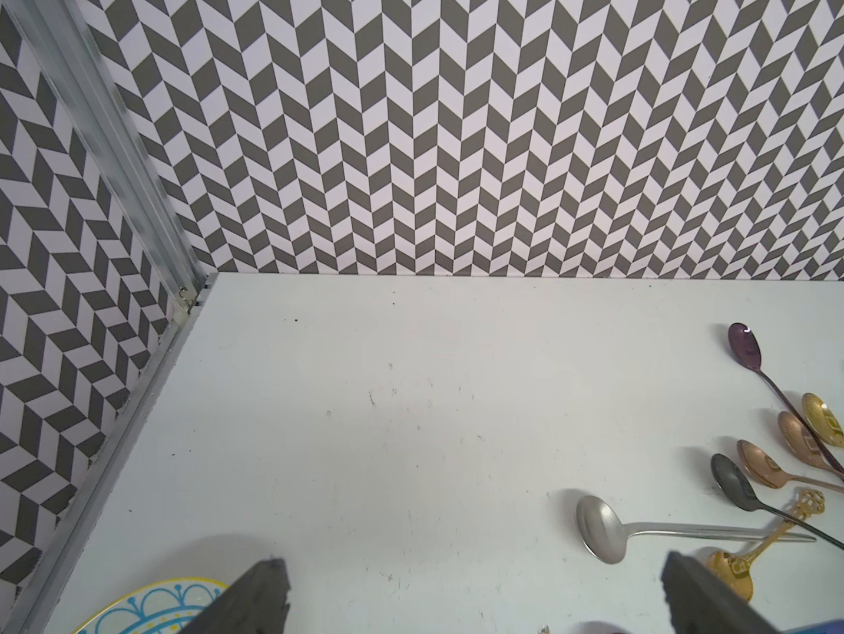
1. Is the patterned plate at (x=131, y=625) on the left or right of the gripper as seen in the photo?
Left
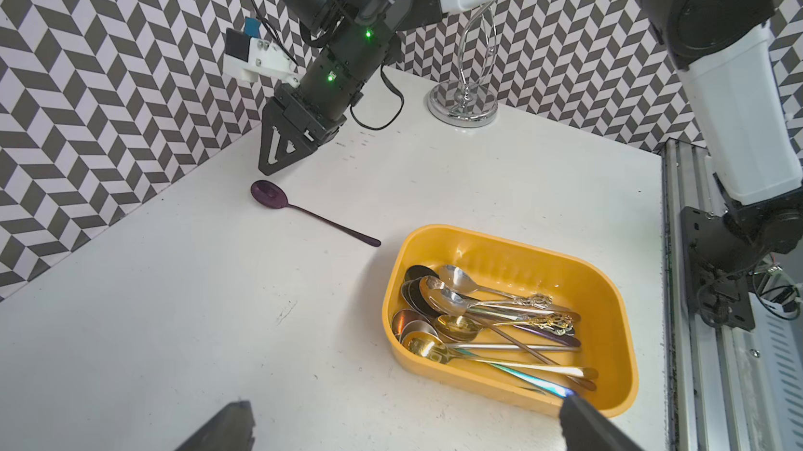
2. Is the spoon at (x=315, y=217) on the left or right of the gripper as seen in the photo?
Left
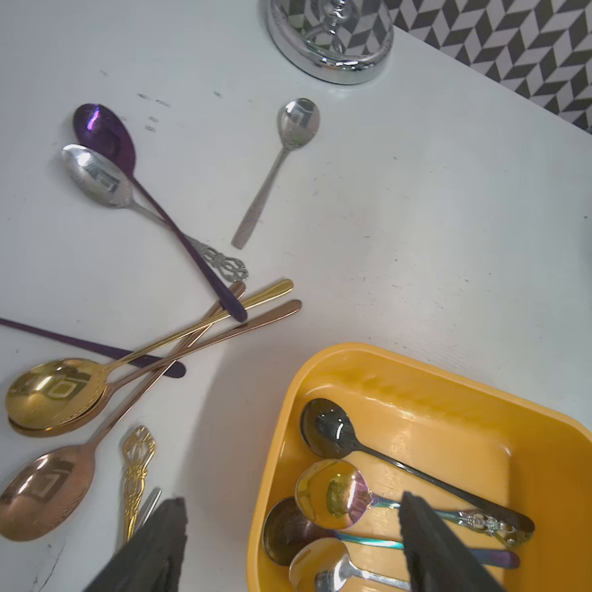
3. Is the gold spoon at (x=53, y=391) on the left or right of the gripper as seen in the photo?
Left
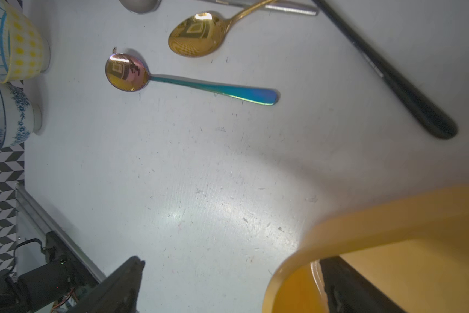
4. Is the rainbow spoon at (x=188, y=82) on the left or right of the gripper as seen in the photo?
Left
